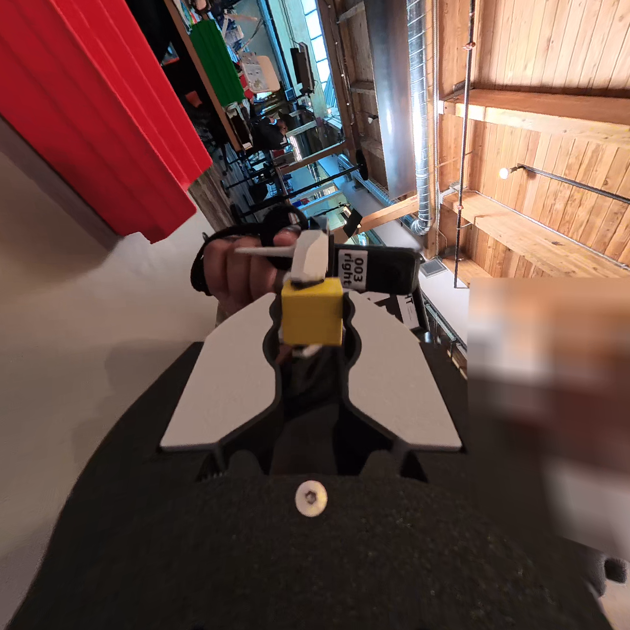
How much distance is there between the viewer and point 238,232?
0.231m

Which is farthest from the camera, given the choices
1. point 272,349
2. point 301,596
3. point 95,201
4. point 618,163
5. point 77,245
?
point 618,163

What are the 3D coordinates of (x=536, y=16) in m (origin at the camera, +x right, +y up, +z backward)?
(1.951, 2.627, -2.327)

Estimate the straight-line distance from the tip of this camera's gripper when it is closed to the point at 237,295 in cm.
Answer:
9.7

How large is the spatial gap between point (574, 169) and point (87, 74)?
3716mm

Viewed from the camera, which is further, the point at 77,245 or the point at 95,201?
the point at 95,201

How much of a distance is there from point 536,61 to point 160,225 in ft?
12.690

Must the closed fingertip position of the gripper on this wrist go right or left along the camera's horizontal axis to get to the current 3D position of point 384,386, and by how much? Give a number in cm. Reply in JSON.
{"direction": "right", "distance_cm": 2.1}

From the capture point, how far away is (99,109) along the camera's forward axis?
0.228 metres

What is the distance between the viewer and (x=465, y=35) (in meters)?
3.017

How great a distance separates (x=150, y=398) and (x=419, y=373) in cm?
7.7

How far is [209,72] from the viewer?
125.6 cm

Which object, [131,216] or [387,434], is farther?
[131,216]

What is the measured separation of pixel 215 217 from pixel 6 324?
10.137 ft

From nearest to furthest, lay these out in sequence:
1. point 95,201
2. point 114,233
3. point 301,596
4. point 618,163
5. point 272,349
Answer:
point 301,596 < point 272,349 < point 95,201 < point 114,233 < point 618,163

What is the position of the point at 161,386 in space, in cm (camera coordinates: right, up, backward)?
(-4.4, -2.1, -7.6)

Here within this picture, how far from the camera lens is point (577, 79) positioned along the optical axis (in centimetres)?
222.9

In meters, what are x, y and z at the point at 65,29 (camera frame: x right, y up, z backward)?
(-0.182, 0.209, -0.193)

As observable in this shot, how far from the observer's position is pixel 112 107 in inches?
8.95

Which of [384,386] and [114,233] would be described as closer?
[384,386]

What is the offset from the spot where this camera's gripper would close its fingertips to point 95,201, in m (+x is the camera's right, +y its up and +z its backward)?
(-0.235, 0.112, -0.140)

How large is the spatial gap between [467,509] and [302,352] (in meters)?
0.101

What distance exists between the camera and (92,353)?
230 mm

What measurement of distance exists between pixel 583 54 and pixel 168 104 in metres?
3.440

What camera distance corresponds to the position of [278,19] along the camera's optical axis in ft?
15.379

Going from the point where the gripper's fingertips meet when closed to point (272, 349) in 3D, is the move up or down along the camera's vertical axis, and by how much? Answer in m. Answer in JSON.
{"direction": "down", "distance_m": 0.022}

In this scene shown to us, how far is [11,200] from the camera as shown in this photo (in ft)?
0.695
